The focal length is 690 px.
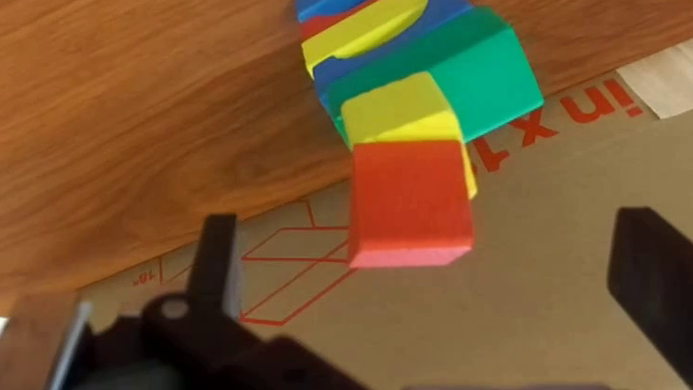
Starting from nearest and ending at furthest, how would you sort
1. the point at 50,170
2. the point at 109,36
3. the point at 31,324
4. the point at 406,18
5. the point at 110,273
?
the point at 31,324 < the point at 406,18 < the point at 109,36 < the point at 50,170 < the point at 110,273

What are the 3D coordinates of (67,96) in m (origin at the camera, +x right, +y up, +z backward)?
(-0.145, 0.051, -0.349)

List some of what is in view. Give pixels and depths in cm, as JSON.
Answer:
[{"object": "wider green block", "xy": [485, 74], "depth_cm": 21.1}, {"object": "yellow block", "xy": [401, 111], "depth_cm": 19.5}, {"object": "red block", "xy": [411, 201], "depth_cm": 18.1}]

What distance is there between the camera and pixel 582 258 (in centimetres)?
34.4

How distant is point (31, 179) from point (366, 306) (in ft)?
0.646

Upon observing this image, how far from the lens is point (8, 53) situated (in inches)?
13.09

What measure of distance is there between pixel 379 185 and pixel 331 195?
0.744 feet

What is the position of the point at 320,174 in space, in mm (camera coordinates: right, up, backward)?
(-15, 12, -399)

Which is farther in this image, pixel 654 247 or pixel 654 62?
pixel 654 62

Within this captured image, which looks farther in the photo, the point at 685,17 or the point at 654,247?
the point at 685,17

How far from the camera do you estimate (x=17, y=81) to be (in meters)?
0.341

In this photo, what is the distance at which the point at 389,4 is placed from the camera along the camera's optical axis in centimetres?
27.7

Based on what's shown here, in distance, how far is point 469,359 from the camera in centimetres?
32.8

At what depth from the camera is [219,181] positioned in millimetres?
392

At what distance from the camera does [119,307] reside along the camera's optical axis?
41.1 cm

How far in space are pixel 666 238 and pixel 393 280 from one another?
232 mm

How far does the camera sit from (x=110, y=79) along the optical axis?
34.7 centimetres

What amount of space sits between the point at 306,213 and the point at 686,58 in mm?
230
